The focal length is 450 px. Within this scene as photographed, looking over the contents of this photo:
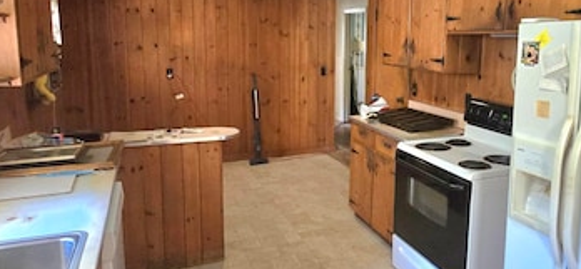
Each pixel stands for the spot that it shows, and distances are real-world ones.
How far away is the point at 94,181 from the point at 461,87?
93.9 inches

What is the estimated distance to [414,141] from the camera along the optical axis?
9.34 ft

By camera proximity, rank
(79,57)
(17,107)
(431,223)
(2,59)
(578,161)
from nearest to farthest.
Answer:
1. (578,161)
2. (2,59)
3. (431,223)
4. (17,107)
5. (79,57)

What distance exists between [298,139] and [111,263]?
4.25 metres

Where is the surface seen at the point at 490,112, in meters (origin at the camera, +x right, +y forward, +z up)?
(1.27, 2.72, 0.14)

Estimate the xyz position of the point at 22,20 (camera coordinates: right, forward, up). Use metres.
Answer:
(-1.13, 2.11, 0.50)

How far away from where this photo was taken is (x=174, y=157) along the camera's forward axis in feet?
9.90

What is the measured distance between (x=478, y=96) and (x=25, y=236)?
2.58 metres

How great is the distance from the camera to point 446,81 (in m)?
3.34

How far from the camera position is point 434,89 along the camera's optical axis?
11.5 ft

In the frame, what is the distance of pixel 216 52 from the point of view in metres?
5.41

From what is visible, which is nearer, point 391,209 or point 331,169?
point 391,209

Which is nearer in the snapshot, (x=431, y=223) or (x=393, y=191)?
(x=431, y=223)

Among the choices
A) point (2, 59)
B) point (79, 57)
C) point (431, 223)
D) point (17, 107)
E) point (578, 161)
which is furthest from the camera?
point (79, 57)

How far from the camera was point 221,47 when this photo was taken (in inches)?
213

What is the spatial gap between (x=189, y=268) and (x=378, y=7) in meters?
3.03

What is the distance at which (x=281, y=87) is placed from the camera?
5.70 meters

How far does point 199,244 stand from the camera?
320cm

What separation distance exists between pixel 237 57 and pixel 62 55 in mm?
1766

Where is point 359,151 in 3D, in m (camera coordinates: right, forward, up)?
(0.56, 3.58, -0.13)

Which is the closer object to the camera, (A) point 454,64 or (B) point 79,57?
(A) point 454,64

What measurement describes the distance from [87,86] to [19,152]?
270 cm

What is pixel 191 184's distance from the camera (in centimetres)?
309
